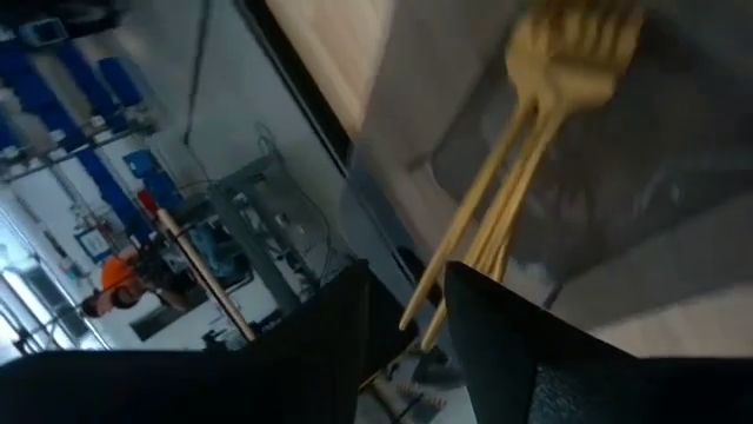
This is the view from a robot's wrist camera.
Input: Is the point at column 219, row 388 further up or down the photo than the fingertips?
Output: Down.
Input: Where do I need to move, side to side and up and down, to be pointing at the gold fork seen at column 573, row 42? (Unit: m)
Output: 0.055 meters right / 0.067 meters up.
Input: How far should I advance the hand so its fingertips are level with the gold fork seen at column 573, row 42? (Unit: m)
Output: 0.042 meters.
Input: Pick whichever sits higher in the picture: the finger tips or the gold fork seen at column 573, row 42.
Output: The gold fork seen at column 573, row 42.
